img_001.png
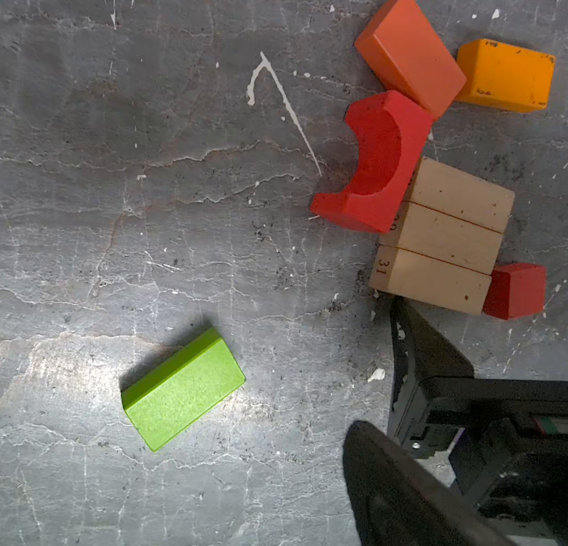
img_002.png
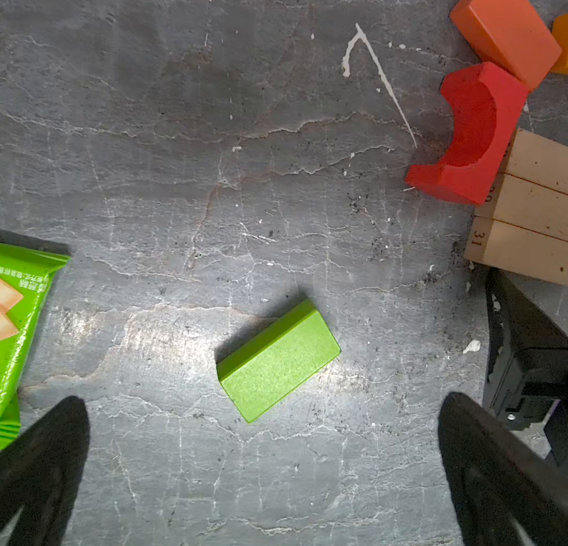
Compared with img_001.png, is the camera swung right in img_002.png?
no

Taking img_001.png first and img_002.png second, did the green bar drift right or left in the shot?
right

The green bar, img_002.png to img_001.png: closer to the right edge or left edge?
left edge

